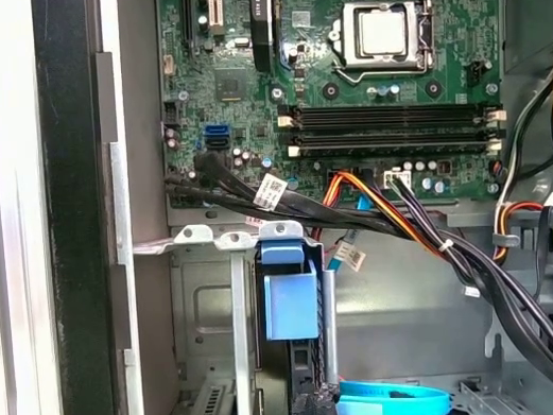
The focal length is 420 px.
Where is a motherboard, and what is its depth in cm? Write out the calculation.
Location: (306, 84)
Endpoints: (162, 94), (499, 94)
Size in the image = 499 - 162 = 337 px
Physical size ≈ 24.3 cm
Distance from the camera = focal length × physical size / size in the image = 420 × 24.3 / 337 = 30.3 cm
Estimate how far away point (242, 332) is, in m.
0.171
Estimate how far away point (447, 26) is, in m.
0.301
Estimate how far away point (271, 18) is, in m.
0.229
